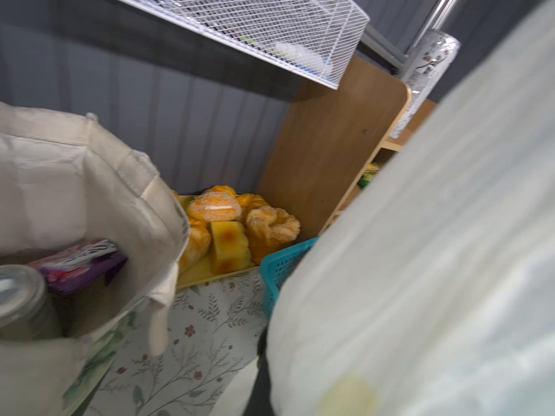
- shallower of the purple pouch at (81, 266) and the spot at (122, 19): the purple pouch at (81, 266)
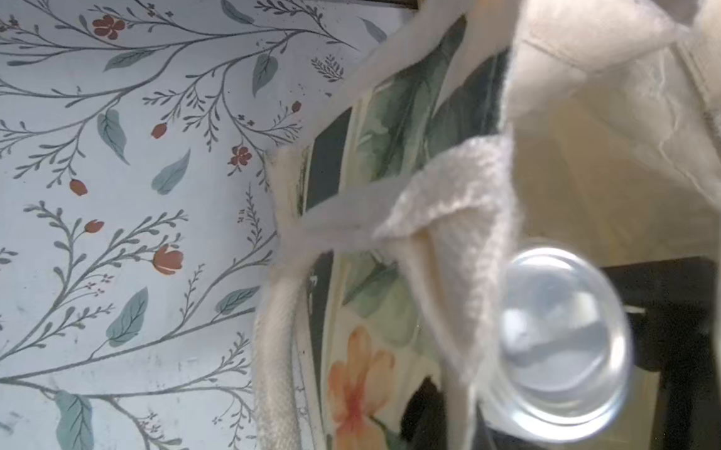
- shallower of the spot at (588, 7) and the spot at (286, 100): the spot at (588, 7)
